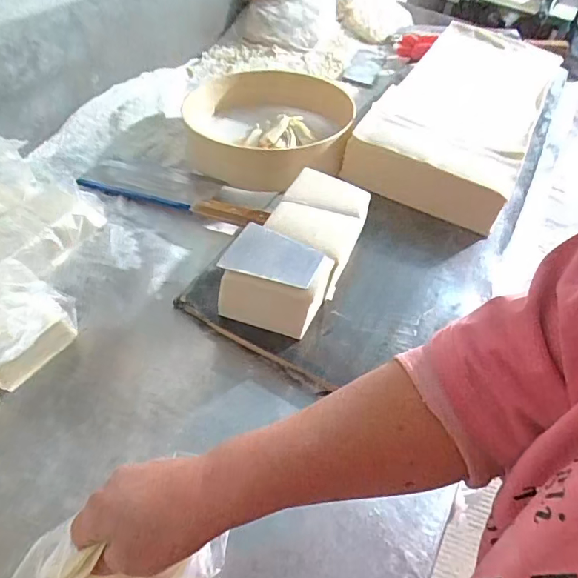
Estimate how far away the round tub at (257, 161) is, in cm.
82.7
